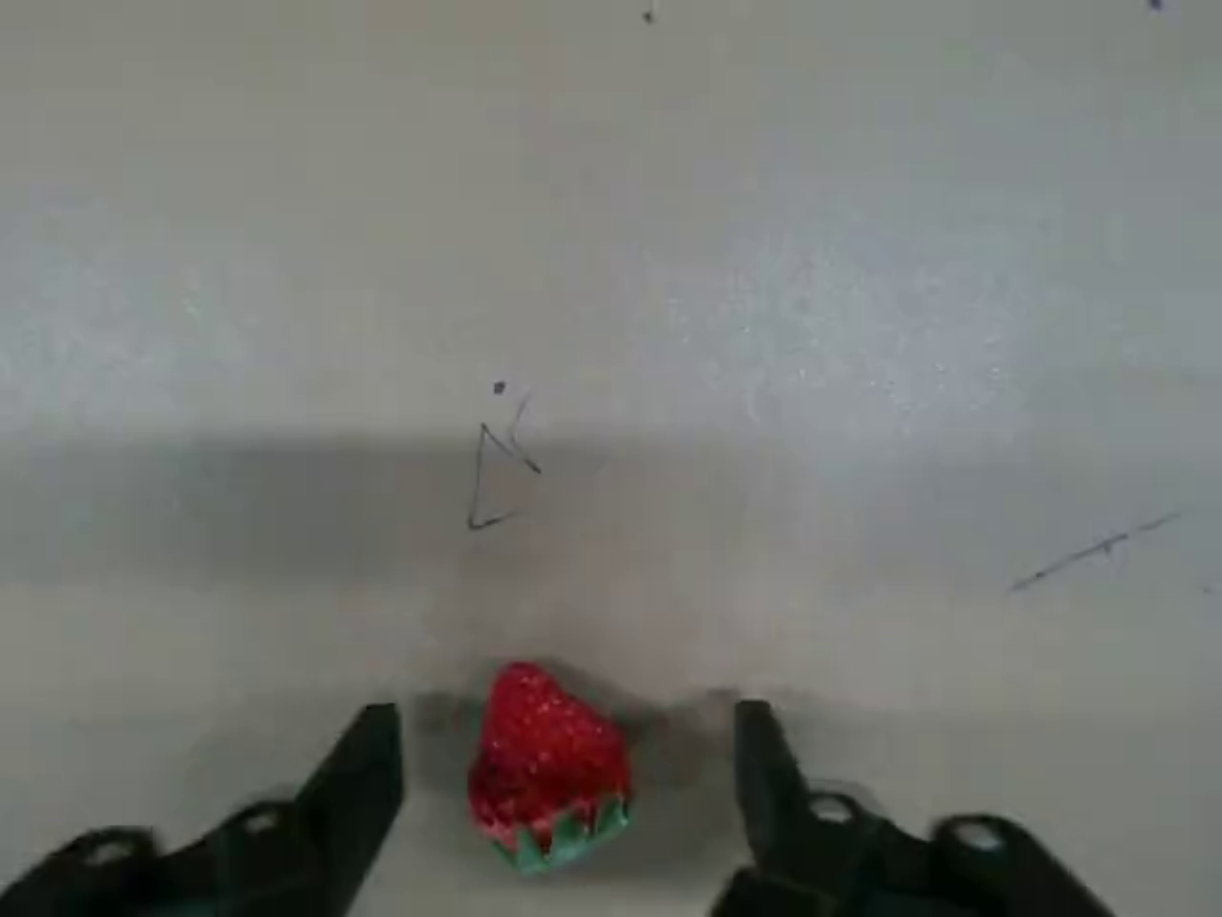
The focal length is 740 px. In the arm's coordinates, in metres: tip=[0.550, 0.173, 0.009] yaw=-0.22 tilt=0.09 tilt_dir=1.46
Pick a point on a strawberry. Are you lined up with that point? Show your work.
Strawberry: pixel (548, 784)
Spot straight below the gripper: (573, 720)
Gap right in the picture ≈ -0.003 m
Gap up in the picture ≈ -0.005 m
Picture right, in the arm's axes = (cos(yaw), sin(yaw)) = (cos(-0.22), sin(-0.22)) = (0.976, -0.218)
Picture up, in the arm's axes = (-sin(yaw), cos(yaw)) = (0.218, 0.976)
Move = gap right × picture right + gap up × picture up = -0.003 × (0.976, -0.218) + (-0.005) × (0.218, 0.976) = (-0.004, -0.004) m
Target = tip + move = (0.550, 0.173) + (-0.004, -0.004) = (0.546, 0.169) m
Distance to move = √((-0.004)² + (-0.004)²) = 0.006 m
Lined up (within 0.02 m)? 0.006 < 0.02, so yes
